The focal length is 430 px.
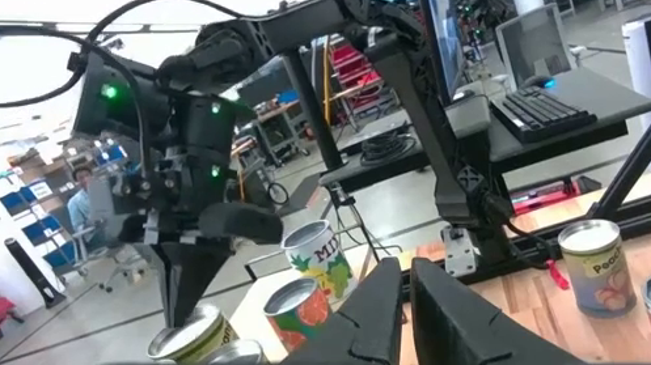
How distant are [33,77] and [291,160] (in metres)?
2.994

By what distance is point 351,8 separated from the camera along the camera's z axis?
49.7 cm

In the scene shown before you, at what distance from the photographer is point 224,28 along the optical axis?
420 mm

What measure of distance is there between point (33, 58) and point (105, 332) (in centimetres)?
322.5

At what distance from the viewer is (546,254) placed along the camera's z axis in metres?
0.614

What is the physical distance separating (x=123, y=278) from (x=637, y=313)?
17.259ft

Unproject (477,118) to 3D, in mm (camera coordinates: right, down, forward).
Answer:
(367, -155, 998)

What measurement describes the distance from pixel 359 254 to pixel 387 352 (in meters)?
0.532

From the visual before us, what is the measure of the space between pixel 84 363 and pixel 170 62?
141.19 inches

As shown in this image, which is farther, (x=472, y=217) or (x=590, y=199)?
(x=590, y=199)

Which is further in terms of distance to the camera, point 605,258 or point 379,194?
point 379,194

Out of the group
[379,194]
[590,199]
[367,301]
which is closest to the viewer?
[367,301]

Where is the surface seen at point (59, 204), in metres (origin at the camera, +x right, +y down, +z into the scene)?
(-3.176, 0.276, 5.383)

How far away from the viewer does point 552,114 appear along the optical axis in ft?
3.107

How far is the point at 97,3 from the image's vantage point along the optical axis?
4123 millimetres

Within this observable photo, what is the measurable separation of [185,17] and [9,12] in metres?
1.731

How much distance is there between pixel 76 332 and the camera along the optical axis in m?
3.937

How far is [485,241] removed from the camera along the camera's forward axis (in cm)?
64.3

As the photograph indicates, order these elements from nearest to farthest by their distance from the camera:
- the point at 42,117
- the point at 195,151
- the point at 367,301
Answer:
the point at 367,301 → the point at 195,151 → the point at 42,117

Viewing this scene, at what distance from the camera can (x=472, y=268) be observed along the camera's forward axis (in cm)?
65.4

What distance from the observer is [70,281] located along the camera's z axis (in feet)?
17.374

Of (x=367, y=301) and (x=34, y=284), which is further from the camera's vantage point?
(x=34, y=284)

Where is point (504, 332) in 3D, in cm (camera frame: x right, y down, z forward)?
(2.8, 2.4, 6.3)
